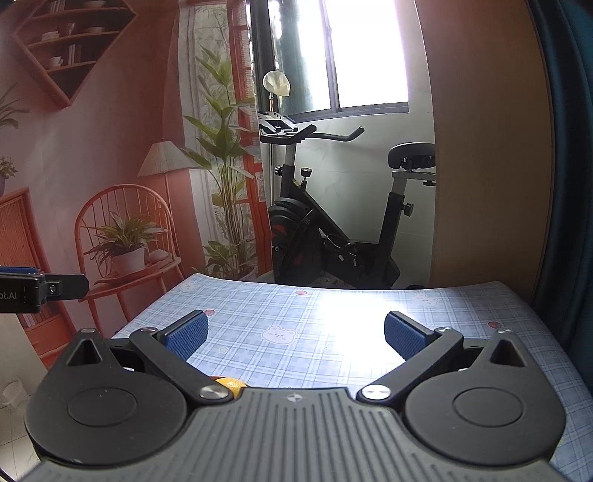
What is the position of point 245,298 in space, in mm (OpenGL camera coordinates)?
(-120, -134, -661)

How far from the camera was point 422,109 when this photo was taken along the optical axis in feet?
3.702

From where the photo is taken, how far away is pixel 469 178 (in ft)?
1.837

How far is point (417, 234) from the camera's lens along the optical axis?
1.316 metres

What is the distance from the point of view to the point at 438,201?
0.632m

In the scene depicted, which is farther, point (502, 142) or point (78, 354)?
point (502, 142)

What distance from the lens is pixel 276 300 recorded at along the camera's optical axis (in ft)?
2.092

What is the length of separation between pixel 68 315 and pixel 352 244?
1128 millimetres

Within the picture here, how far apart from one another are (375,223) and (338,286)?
40.1cm

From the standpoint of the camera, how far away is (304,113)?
1657mm

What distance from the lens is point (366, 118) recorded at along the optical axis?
129.6cm

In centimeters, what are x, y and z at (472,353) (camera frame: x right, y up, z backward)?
(5.8, -3.6, -7.1)

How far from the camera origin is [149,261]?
97.8 cm

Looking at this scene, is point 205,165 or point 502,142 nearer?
point 502,142

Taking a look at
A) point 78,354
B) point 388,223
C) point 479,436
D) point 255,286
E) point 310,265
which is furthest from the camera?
point 310,265

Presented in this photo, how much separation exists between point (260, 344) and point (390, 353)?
236 millimetres

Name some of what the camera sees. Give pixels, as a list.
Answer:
- yellow-orange fruit (228,383)

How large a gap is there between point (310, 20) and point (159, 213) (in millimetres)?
1681
